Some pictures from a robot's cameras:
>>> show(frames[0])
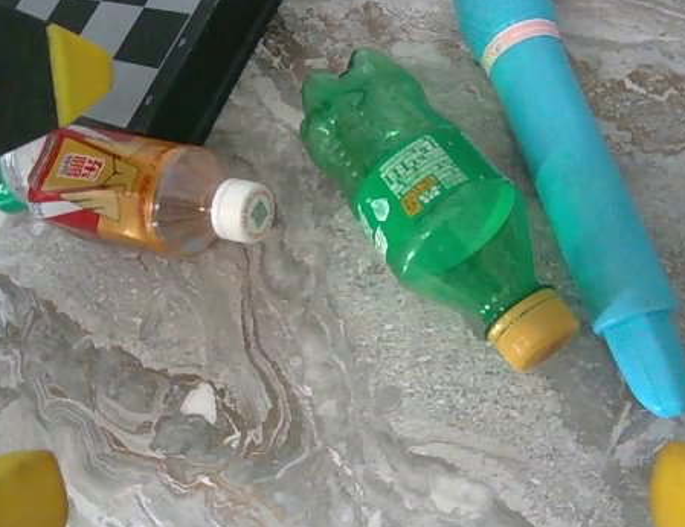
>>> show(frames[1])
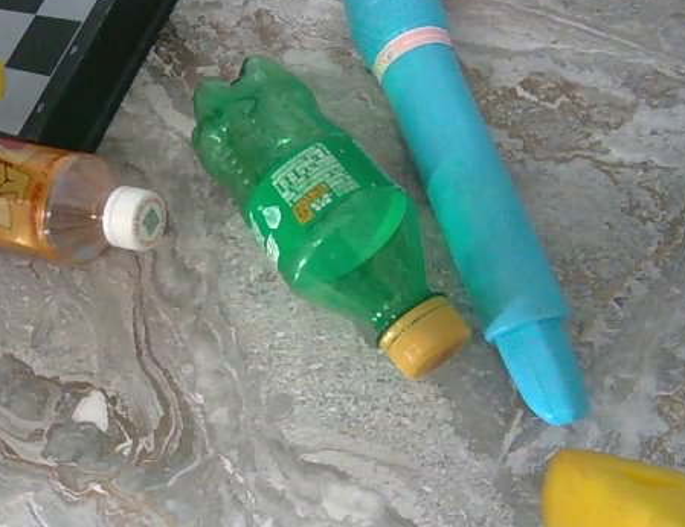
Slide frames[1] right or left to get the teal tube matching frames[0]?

right

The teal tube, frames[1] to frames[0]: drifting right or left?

right

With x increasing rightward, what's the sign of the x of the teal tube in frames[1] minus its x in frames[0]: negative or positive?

negative

